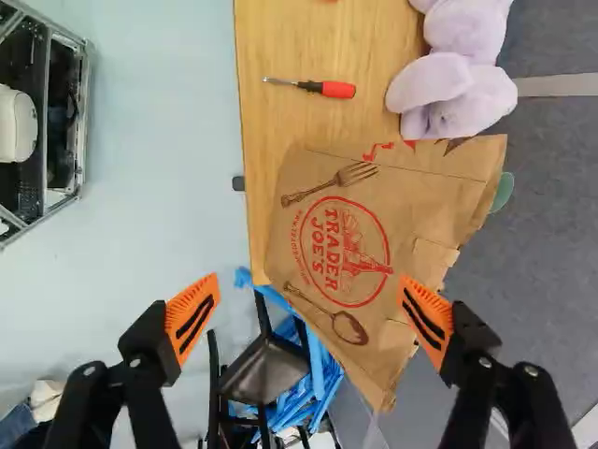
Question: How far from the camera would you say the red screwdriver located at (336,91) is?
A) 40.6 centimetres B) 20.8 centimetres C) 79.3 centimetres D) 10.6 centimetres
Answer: A) 40.6 centimetres

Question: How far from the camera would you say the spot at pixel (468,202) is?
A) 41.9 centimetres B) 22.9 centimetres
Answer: B) 22.9 centimetres

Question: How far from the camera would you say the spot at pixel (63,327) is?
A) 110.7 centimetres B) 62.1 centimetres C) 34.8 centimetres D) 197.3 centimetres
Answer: A) 110.7 centimetres

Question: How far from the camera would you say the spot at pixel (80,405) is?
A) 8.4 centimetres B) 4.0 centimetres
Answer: A) 8.4 centimetres

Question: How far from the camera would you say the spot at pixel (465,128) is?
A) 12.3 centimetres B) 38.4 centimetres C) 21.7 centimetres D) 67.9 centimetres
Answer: B) 38.4 centimetres

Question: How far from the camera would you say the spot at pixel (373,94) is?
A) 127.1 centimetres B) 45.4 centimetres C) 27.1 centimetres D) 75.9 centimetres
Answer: B) 45.4 centimetres

